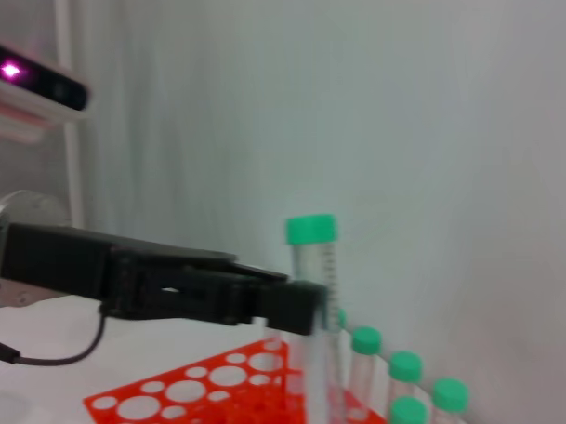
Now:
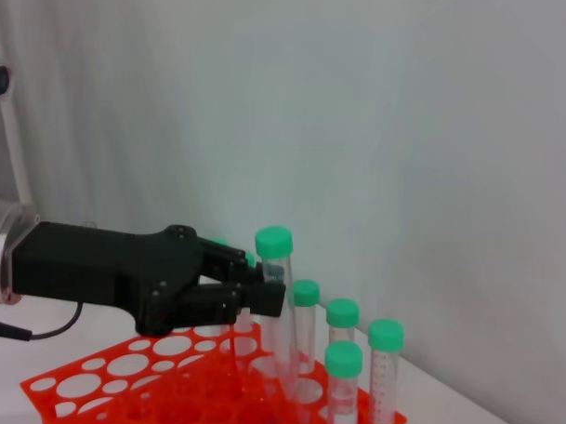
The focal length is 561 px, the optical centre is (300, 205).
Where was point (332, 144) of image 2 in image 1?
[391, 189]
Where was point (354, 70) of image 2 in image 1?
[421, 120]
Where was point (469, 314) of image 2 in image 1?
[520, 374]
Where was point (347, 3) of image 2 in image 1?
[419, 56]
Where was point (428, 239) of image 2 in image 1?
[483, 293]
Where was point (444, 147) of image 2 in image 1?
[508, 205]
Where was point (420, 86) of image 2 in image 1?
[488, 143]
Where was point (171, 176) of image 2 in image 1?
[224, 200]
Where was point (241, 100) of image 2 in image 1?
[302, 137]
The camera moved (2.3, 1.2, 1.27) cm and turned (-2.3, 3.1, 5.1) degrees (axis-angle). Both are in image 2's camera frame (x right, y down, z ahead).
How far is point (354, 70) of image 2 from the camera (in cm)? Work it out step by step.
Same point in image 1: (421, 120)
Lens distortion: small
Corrected for the turn = (421, 120) rotated by (2.3, -3.1, -5.1) degrees = (381, 89)
Parallax in x = 381 - 354 = 27 px
Pixels from centre = 381 - 300 = 81 px
Depth = (focal length * move right - pixels from centre * move ahead) / parallax = (561 * 2.3 - 81 * 1.27) / 27 = (1290.3 - 102.87) / 27 = 1187.43 / 27 = 44.0 cm
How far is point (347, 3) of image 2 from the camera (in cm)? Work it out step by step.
Same point in image 1: (419, 56)
Lens distortion: small
Corrected for the turn = (419, 56) rotated by (2.3, -3.1, -5.1) degrees = (374, 24)
Parallax in x = 374 - 347 = 27 px
Pixels from centre = 374 - 300 = 74 px
Depth = (focal length * move right - pixels from centre * move ahead) / parallax = (561 * 2.3 - 74 * 1.27) / 27 = (1290.3 - 93.98) / 27 = 1196.32 / 27 = 44.3 cm
